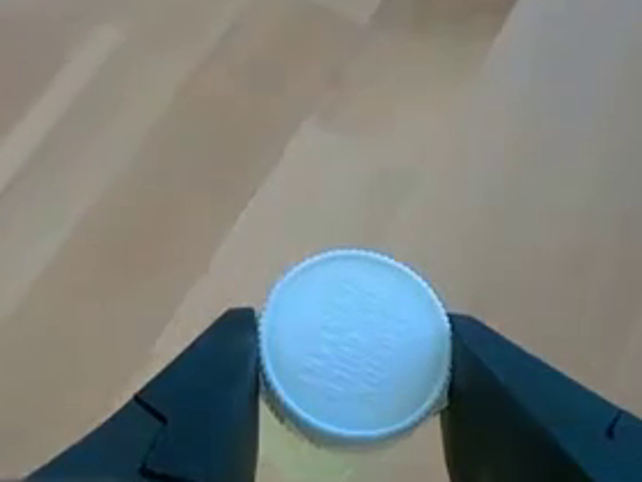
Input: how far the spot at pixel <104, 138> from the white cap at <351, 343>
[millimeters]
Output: 208 mm
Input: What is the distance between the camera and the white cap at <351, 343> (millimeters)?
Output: 99 mm
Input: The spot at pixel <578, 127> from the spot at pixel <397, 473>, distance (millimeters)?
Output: 151 mm
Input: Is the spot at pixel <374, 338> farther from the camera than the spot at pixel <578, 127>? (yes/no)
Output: no
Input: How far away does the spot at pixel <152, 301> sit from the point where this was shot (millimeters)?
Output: 260 mm
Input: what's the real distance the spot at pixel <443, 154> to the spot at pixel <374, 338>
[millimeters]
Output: 197 mm
